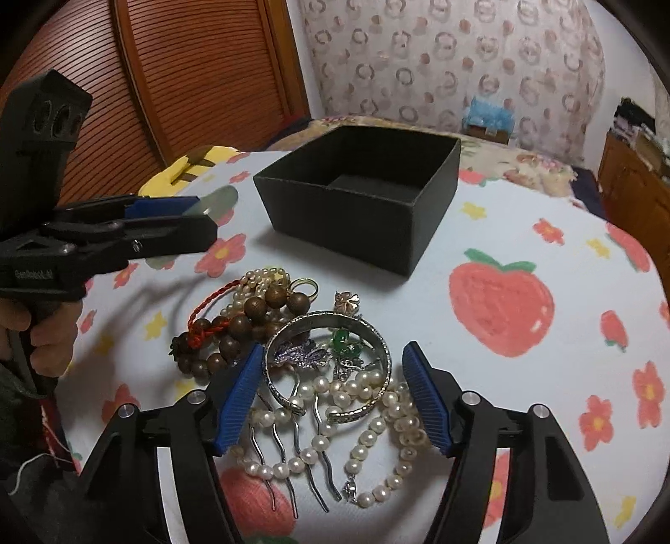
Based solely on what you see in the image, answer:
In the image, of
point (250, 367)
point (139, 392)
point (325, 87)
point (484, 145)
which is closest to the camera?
point (250, 367)

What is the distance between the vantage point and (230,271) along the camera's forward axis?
7.87 inches

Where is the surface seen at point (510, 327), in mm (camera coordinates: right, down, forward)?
(106, 27, 127)

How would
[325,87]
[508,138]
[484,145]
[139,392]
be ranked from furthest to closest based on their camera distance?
[325,87], [508,138], [484,145], [139,392]

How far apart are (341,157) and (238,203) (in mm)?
130

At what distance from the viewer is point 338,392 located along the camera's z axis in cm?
11.2

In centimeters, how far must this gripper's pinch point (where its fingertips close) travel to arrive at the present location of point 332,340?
1.0

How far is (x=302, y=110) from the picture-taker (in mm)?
1851

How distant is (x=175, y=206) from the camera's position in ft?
0.503

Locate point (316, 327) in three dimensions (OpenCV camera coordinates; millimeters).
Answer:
(-10, 26, 144)

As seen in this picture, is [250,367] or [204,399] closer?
[204,399]

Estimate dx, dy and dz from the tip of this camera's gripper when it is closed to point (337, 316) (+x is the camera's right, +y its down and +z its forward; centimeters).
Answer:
(0.1, -1.8, 0.9)

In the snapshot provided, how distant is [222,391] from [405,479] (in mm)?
89

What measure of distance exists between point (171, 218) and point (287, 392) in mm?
105

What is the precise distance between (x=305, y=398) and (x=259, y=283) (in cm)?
9.0

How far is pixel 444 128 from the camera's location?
1.589 m

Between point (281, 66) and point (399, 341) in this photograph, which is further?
point (281, 66)

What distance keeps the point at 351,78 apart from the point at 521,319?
2.227 m

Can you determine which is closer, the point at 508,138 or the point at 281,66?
the point at 281,66

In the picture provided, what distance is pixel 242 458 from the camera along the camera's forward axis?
102 mm

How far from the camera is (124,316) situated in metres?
0.191

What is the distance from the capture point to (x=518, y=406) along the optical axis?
9.7 centimetres

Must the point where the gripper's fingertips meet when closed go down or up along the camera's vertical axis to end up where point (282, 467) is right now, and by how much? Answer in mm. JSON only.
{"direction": "down", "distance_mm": 48}

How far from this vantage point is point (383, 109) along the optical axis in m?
1.708

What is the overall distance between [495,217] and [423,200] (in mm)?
109

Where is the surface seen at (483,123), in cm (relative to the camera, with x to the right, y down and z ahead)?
(101.5, -108.7, 129.4)

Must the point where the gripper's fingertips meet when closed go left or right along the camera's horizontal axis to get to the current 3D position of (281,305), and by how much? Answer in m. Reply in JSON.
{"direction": "left", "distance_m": 0.032}
